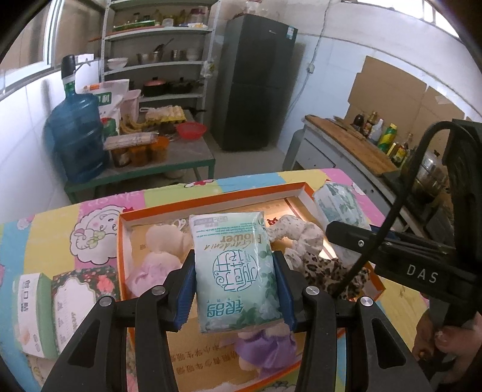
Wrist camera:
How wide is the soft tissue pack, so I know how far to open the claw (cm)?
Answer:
4.5 centimeters
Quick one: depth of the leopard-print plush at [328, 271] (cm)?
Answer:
18.0 centimeters
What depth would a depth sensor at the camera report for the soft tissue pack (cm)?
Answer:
9.8 centimeters
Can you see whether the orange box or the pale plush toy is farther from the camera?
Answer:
The orange box
